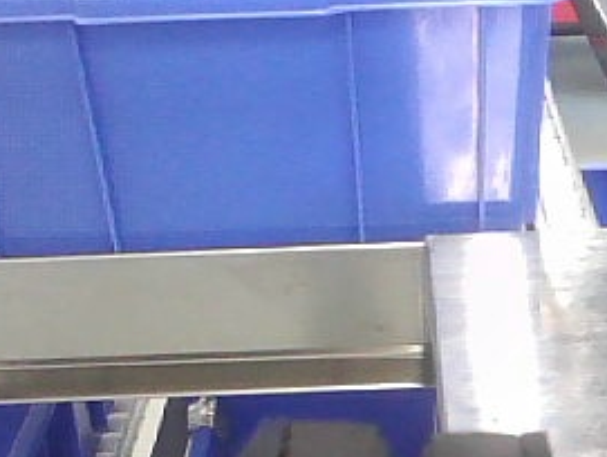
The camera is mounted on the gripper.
1. Find the depth of the surface at x=126, y=189. Roughly is fine. Tell me briefly.
The estimated depth of the surface at x=126, y=189 from the camera is 61 cm.
2. How far is the surface at x=605, y=426 from me, looking through this camera? Roughly is fine. Tell me briefly.
In this image, the depth of the surface at x=605, y=426 is roughly 41 cm.
3. What is the direct line distance between the surface at x=605, y=426 and the surface at x=258, y=451? Roughly is fine. Tell me briefly.
Measured in 3D, the distance from the surface at x=605, y=426 to the surface at x=258, y=451 is 32 cm.
4. Find the depth of the surface at x=402, y=84. Roughly is fine. Tell me briefly.
Along the camera's viewing axis, the surface at x=402, y=84 is 57 cm out.
